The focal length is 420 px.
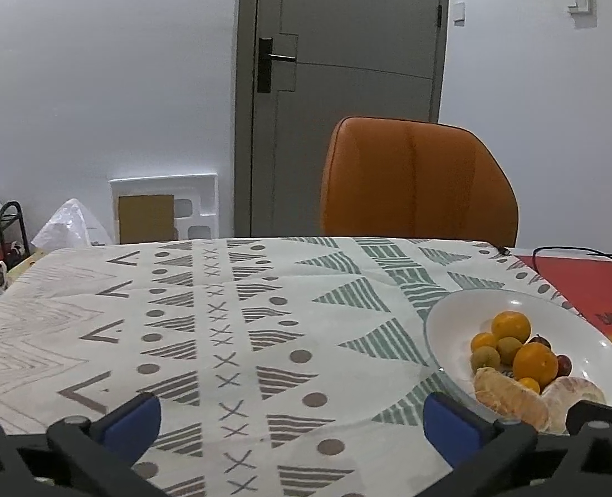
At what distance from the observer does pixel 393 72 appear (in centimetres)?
166.3

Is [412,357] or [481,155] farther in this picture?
[481,155]

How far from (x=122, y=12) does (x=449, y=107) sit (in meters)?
1.420

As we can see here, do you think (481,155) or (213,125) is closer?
(481,155)

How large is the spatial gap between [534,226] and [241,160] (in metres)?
1.158

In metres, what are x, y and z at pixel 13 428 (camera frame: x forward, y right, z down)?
(0.228, -0.217, 0.126)

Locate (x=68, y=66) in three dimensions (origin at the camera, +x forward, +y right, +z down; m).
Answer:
(1.396, -0.962, -0.787)

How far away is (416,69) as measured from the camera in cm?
167.2

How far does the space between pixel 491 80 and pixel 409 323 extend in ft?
4.345

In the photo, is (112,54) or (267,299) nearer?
(267,299)

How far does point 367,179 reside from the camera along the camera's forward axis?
802 millimetres

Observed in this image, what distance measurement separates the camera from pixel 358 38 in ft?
5.199

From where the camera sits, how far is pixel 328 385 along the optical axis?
310 millimetres

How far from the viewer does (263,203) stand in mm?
1789

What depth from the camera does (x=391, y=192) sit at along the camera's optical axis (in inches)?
33.17

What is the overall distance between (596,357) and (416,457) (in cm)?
22.4

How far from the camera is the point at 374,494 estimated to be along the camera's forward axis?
0.220 metres
